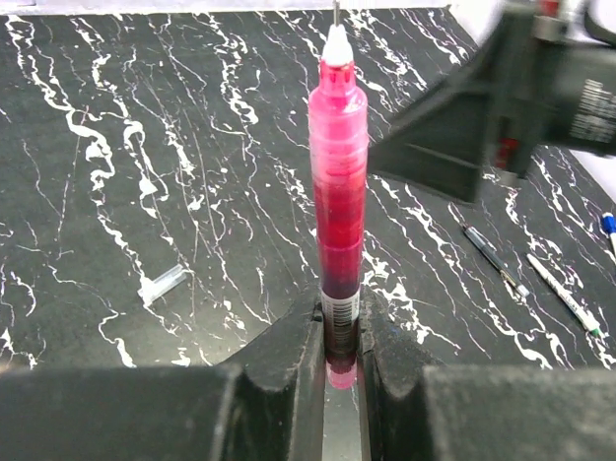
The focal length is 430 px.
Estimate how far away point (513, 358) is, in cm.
47.8
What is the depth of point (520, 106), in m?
0.212
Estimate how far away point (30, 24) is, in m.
0.459
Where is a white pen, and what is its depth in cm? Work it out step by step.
Location: (589, 322)
Opposite edges: (531, 254), (600, 336)
Apparent size = √((600 − 531)² + (336 − 254)²) = 107 px
Real size ≈ 13.5 cm
Distance from the camera = focal length × real size ÷ apparent size = 430 × 13.5 ÷ 107 = 54.3 cm
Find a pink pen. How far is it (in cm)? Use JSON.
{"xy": [339, 140], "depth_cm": 7.0}
